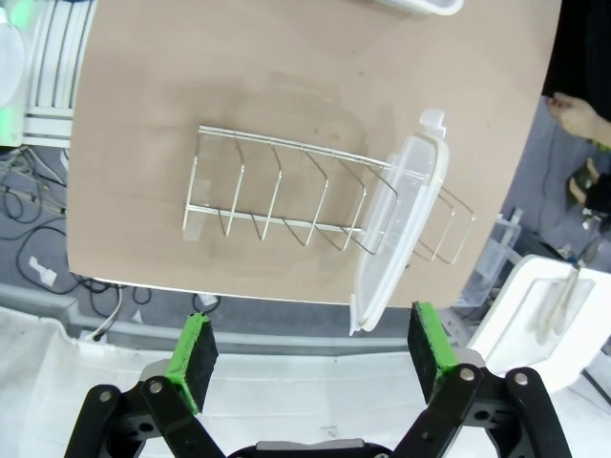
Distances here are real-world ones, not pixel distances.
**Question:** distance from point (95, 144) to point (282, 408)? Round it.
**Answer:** 144 centimeters

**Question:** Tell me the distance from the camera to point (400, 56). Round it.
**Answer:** 35 centimeters

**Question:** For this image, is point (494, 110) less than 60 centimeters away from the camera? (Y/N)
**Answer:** Y

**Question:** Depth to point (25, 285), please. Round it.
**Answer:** 117 centimeters

